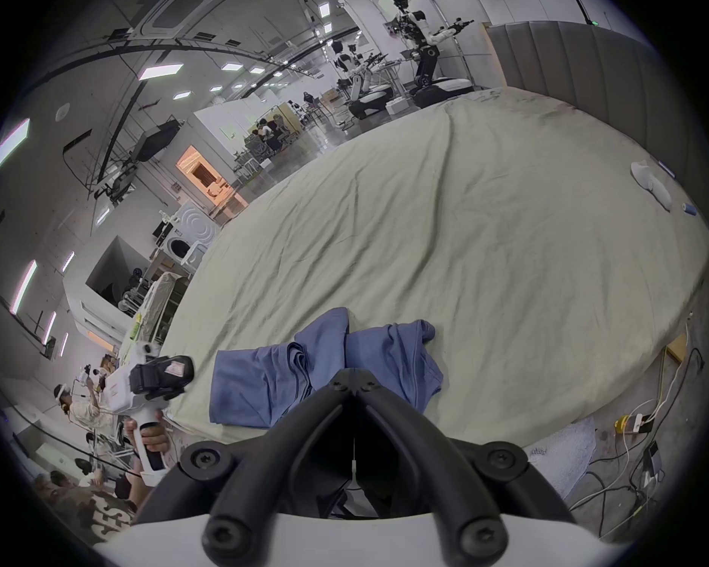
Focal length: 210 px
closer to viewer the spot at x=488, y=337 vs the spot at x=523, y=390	The spot at x=523, y=390
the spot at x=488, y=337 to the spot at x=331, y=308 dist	9.1 inches
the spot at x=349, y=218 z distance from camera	18.2 inches
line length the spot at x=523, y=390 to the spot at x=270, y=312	16.9 inches
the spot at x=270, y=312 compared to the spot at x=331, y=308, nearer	The spot at x=331, y=308
